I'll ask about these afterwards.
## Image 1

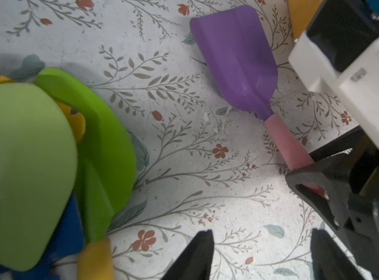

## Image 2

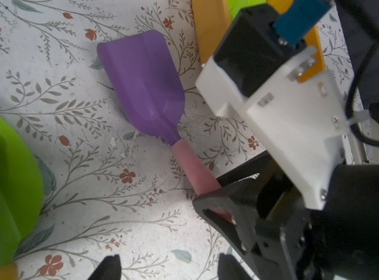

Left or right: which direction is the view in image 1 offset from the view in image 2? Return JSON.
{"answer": "left"}
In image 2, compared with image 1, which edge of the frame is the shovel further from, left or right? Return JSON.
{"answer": "right"}
